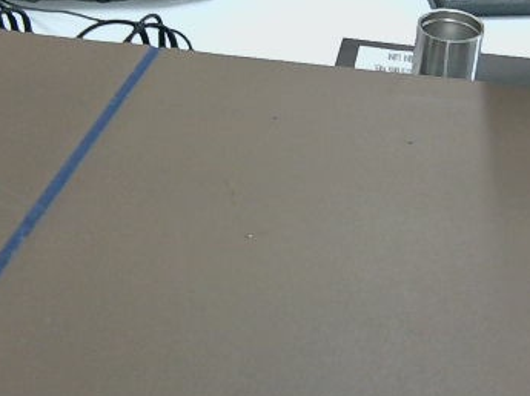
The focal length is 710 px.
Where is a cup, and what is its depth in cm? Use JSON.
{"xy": [450, 34], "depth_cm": 61.5}
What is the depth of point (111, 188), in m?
0.464
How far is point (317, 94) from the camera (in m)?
0.551
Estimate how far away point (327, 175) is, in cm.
47.6
